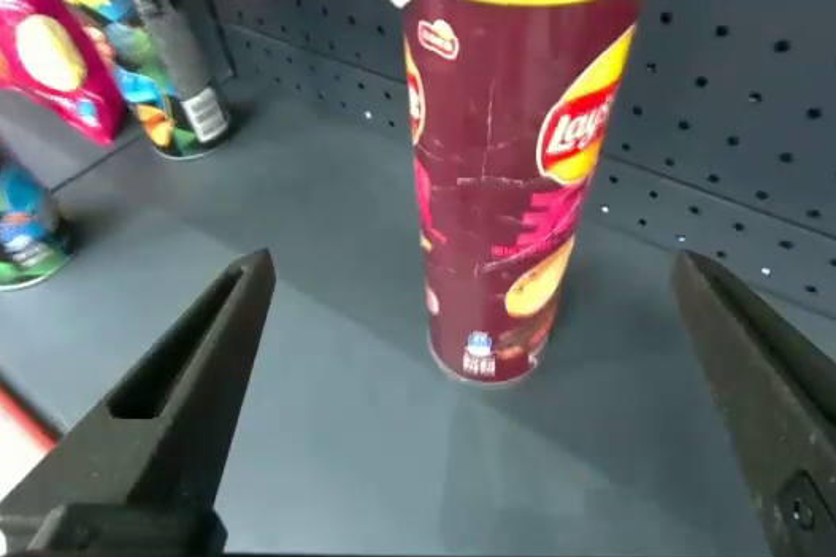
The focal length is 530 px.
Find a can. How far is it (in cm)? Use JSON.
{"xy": [148, 48], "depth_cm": 33.6}
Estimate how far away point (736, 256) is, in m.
0.317
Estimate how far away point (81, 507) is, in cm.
6.2
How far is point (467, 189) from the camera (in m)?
0.169
